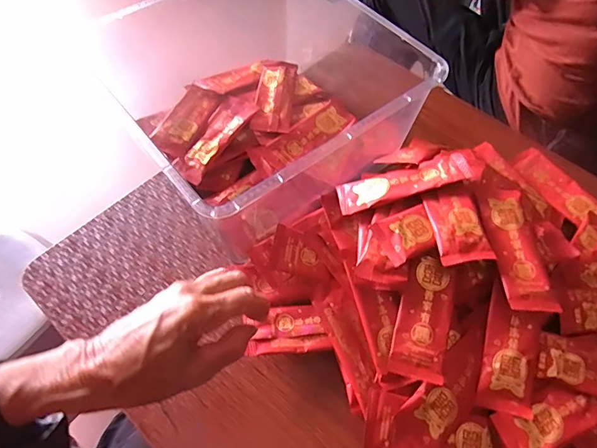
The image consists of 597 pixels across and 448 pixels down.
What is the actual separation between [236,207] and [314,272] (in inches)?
4.97

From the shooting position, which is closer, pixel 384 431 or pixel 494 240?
pixel 384 431

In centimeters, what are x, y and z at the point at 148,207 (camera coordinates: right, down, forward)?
(-17.7, -1.9, 51.8)

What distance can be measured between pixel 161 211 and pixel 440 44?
0.649 meters

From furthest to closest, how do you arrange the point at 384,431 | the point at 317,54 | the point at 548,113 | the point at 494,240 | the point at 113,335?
the point at 548,113
the point at 317,54
the point at 494,240
the point at 384,431
the point at 113,335

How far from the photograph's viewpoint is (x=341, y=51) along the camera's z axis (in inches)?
25.24

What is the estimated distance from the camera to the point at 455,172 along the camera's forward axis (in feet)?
1.425

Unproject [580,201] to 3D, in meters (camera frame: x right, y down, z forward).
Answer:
(0.343, -0.027, 0.513)

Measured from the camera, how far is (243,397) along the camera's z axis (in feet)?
1.337

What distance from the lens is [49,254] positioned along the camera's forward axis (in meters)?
0.479

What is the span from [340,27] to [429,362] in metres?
0.482

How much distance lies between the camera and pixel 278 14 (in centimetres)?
62.2

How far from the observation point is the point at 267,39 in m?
0.650

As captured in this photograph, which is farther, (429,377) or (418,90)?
(418,90)

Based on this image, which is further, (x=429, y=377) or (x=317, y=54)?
(x=317, y=54)

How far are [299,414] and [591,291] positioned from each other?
0.318m

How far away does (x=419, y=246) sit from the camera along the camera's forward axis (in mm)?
401

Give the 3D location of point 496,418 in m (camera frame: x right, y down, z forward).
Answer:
(0.176, 0.173, 0.378)

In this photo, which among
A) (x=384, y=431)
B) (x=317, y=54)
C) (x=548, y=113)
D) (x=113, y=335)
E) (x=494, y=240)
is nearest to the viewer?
(x=113, y=335)

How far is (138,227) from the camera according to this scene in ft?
1.649

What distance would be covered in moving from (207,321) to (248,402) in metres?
0.151

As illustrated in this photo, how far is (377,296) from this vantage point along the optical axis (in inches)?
16.34

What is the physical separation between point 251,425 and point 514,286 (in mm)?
268
